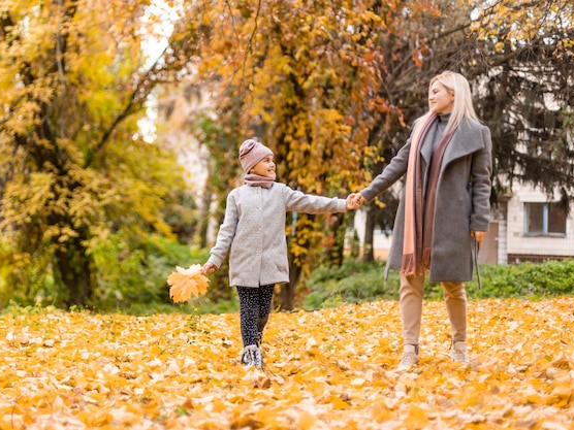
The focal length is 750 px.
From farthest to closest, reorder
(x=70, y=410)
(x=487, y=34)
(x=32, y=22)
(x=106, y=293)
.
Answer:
(x=106, y=293) → (x=32, y=22) → (x=487, y=34) → (x=70, y=410)

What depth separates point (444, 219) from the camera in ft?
15.3

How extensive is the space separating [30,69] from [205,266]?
10118 mm

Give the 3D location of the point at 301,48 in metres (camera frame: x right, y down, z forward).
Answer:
(0.19, -2.12, 9.61)

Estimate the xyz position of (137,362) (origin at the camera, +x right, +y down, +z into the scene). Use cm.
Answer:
(-106, 105, 534)

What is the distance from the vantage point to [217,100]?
14.3 meters

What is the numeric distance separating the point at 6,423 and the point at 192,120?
18.1 meters

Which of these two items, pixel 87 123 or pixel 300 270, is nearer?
pixel 300 270

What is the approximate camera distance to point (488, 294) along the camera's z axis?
1281 cm

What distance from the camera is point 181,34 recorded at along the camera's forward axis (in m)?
11.7

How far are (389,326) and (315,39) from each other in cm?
461

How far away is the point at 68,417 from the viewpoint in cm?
373

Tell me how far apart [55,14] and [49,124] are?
2212 mm

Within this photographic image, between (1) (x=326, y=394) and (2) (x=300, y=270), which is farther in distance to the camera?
(2) (x=300, y=270)

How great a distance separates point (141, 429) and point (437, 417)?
134 centimetres

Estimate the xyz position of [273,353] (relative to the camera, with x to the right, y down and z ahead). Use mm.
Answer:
(-109, 1083, 5890)

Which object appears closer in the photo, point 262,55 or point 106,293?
point 262,55

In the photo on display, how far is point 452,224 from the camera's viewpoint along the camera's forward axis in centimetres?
465

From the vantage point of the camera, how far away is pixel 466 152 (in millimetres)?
4648

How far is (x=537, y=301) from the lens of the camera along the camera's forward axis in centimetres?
997

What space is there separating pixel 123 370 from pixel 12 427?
5.31 feet

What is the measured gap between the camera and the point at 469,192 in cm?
474

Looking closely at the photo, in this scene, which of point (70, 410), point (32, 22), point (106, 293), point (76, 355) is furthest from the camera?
point (106, 293)
